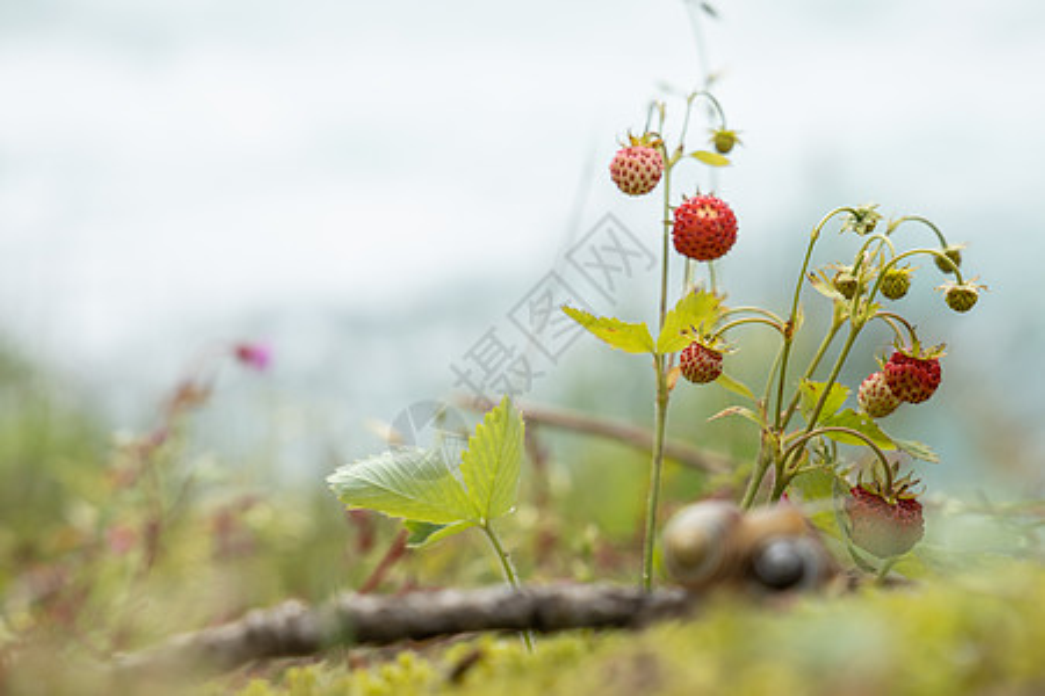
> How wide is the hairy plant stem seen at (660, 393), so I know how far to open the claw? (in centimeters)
Approx. 0.2 cm.
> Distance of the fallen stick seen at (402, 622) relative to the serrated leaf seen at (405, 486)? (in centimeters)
Approx. 5.7 cm.
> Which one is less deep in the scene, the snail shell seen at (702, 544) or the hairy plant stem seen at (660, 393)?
The snail shell.
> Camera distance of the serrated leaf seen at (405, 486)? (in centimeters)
Approx. 34.0 cm.
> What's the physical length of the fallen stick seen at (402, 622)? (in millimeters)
Approx. 98 mm.
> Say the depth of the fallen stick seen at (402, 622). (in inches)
Approx. 11.3 in.
